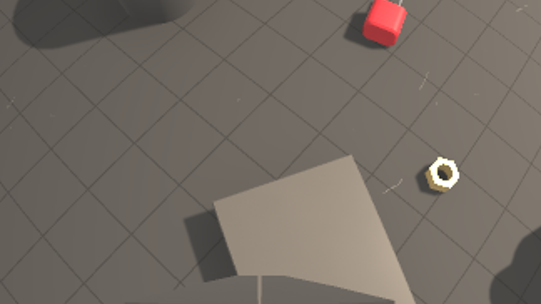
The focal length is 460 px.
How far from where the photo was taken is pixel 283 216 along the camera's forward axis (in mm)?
270

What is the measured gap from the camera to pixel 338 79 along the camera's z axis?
0.332m

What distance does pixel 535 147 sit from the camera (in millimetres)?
315

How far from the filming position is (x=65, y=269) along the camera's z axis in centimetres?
27.5

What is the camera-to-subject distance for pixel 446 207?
0.971 feet

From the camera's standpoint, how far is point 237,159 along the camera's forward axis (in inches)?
12.08

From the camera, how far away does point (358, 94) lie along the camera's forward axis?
1.076 ft
